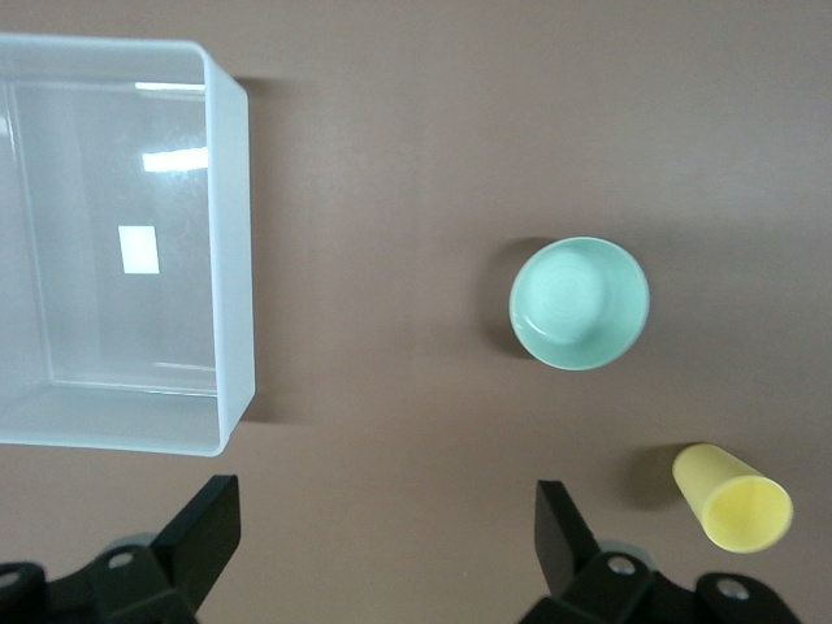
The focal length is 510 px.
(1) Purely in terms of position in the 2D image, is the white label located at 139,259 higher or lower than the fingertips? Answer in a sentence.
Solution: In the 2D image, the white label located at 139,259 appears higher than the fingertips.
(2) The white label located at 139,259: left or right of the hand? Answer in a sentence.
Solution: For alignment with the white label located at 139,259, the direction of travel is left.
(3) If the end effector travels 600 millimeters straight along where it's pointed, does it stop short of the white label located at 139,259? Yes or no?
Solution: no
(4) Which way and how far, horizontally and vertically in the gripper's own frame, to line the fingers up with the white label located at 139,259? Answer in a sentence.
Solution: To center the white label located at 139,259 on the tool axis, the gripper moves 264 millimeters to the left and 90 millimeters up.
